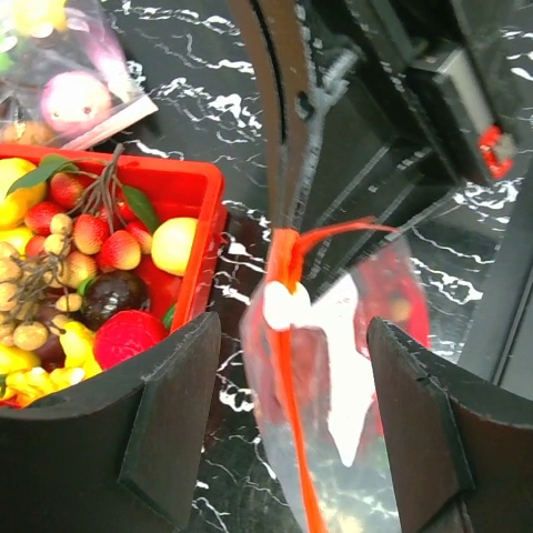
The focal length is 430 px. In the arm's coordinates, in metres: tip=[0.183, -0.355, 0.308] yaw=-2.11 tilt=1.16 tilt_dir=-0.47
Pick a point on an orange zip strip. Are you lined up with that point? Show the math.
Orange zip strip: pixel (290, 247)
Spot straight below the gripper: (294, 326)
Error right in the image ~ 0.000 m
Error up in the image ~ 0.023 m
Image right, in the arm's axes = (cos(yaw), sin(yaw)) = (cos(-2.11), sin(-2.11)) = (-0.513, -0.858)
Image up, in the arm's axes = (-sin(yaw), cos(yaw)) = (0.858, -0.513)
Move = error right * image right + error up * image up = 0.000 * (-0.513, -0.858) + 0.023 * (0.858, -0.513) = (0.020, -0.012) m
New position = tip + move = (0.183, -0.355) + (0.020, -0.012) = (0.203, -0.367) m
Length of the move = sqrt(0.020**2 + (-0.012)**2) = 0.023 m
Lined up (within 0.02 m)? 0.023 >= 0.02, so no
